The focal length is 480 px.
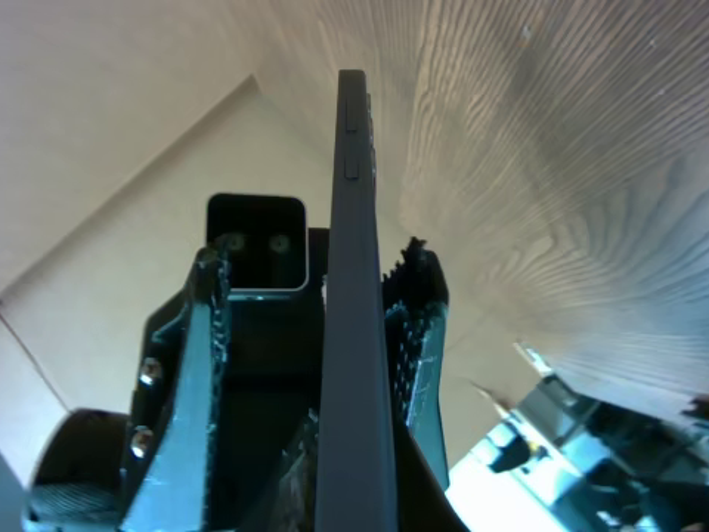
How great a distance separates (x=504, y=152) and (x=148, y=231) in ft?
2.464

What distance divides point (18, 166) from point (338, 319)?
0.743m

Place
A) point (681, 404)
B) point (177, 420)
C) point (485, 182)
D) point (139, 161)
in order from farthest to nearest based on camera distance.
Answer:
point (139, 161) → point (681, 404) → point (485, 182) → point (177, 420)

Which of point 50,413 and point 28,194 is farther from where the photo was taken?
point 50,413

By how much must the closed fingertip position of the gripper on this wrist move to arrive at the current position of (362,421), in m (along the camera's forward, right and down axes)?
(-0.029, -0.002, -0.013)

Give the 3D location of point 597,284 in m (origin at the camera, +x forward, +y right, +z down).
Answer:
(0.406, 0.210, 0.016)

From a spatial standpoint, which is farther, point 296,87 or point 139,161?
point 139,161

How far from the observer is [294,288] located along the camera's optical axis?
7.68 inches

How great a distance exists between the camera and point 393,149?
0.561m

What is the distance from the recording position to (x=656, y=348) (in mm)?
409

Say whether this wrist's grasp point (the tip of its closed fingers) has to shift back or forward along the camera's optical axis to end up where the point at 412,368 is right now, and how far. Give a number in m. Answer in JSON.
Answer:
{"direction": "forward", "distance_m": 0.025}

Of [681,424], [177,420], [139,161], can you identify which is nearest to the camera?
[177,420]

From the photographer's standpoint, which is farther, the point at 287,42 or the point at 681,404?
the point at 287,42

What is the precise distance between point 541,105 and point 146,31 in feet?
1.840

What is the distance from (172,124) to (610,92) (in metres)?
0.744

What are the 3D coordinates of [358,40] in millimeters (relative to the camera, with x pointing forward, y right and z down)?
(407, 3, -192)

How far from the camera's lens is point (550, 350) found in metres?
0.714

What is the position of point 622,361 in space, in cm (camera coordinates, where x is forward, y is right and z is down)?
(50.2, 28.7, 10.2)

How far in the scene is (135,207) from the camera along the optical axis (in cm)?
91.9

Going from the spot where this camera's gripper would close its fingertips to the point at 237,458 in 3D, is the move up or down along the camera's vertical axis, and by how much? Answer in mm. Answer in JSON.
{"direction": "down", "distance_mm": 27}

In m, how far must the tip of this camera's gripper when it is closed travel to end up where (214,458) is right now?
0.069

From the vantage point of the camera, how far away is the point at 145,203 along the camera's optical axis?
0.921 metres

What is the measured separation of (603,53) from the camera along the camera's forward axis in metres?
0.212

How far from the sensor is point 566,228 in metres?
0.371

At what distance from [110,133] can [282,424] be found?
2.299 ft

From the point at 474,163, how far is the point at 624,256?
14.4cm

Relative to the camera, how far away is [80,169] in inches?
29.10
